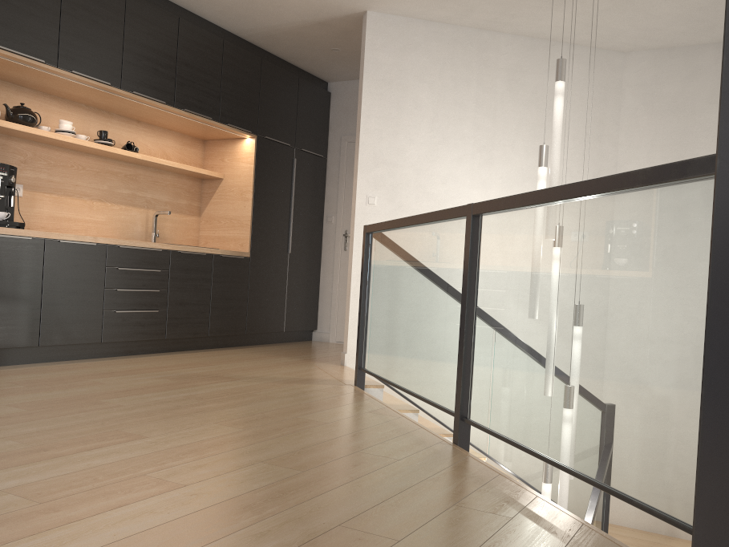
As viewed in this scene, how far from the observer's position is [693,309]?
1.74 meters

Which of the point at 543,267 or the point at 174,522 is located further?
the point at 543,267

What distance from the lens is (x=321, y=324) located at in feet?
24.2

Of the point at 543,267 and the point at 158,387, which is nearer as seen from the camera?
the point at 543,267

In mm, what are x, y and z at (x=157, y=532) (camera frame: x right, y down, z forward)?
(-515, 645, 1748)

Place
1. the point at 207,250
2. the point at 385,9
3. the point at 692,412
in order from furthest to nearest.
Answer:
1. the point at 207,250
2. the point at 385,9
3. the point at 692,412

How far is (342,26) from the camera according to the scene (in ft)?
18.9

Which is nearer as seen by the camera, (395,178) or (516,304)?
(516,304)

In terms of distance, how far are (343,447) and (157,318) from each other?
9.96 ft

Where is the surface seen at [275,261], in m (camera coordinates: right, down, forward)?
(-0.84, -0.12, 6.69)

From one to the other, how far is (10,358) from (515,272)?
10.8 ft

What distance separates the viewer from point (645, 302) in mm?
1914

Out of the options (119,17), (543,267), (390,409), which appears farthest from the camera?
(119,17)

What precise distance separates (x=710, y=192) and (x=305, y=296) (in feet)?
18.5

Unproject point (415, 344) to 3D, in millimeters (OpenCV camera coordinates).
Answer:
(254, 352, 3526)

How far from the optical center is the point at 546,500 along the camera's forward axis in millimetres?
2233

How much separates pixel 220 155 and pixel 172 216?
720 millimetres

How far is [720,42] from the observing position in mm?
5701

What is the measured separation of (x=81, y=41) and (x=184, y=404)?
8.79ft

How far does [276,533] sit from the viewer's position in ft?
5.89

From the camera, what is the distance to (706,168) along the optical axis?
5.58ft

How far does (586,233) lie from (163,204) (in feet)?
15.5

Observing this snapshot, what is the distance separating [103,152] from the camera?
539 cm
